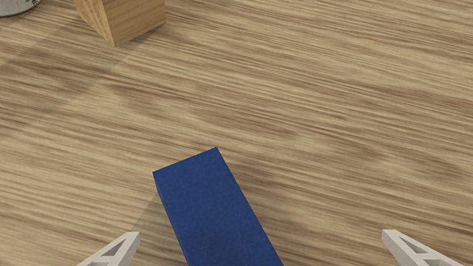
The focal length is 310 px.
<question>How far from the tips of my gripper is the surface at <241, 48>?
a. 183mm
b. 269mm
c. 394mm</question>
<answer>a.</answer>
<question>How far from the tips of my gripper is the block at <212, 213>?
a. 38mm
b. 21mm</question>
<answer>a.</answer>
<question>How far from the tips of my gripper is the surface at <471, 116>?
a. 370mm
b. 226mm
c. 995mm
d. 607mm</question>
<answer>b.</answer>
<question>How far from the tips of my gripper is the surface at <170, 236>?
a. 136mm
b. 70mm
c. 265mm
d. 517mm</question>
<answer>b.</answer>
